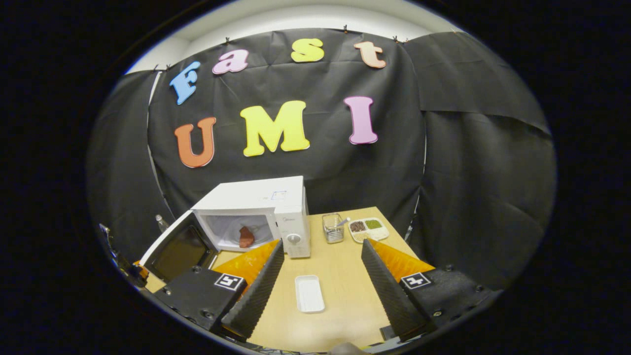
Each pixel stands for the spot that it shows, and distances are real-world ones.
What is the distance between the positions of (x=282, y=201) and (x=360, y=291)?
0.40 m

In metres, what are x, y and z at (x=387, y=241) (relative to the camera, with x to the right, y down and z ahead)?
(0.283, 0.271, 0.540)

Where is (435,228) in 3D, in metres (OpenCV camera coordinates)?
(0.777, 0.347, 0.771)

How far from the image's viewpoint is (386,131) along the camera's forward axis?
775mm

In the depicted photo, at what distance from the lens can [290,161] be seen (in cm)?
80.6

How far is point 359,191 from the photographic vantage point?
0.89 meters

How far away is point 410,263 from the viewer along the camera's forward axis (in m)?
0.08

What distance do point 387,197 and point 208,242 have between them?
996 mm

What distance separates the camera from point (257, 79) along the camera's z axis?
2.036 feet

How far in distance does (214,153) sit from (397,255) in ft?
3.05

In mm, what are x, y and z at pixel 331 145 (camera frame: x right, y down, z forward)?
(72, -215, 787)

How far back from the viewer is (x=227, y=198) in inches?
20.31

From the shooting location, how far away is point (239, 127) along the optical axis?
0.71m

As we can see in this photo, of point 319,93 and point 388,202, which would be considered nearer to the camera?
point 319,93

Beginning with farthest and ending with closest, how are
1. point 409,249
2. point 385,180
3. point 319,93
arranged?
point 385,180 → point 319,93 → point 409,249

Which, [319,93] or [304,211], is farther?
[319,93]

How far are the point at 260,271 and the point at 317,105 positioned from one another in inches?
32.41

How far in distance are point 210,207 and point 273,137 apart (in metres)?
0.50

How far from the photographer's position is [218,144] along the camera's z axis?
71.7cm

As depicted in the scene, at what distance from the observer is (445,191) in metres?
0.68

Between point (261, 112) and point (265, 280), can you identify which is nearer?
point (265, 280)

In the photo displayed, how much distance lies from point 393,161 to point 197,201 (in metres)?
1.26

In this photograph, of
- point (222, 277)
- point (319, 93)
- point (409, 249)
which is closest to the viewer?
point (222, 277)
